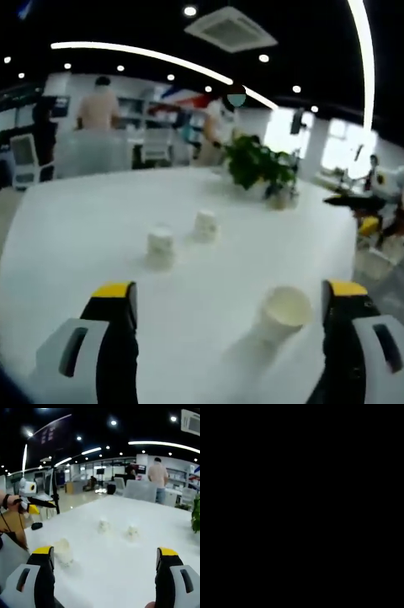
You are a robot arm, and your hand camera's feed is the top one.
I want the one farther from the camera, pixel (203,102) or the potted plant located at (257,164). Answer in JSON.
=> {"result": "pixel (203,102)"}
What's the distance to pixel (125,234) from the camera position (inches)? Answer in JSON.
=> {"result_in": 18.1}
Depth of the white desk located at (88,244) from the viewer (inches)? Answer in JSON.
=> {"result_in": 15.2}
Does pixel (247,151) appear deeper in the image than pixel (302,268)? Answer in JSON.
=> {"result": true}
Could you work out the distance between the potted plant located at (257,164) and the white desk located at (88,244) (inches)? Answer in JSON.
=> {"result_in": 26.9}
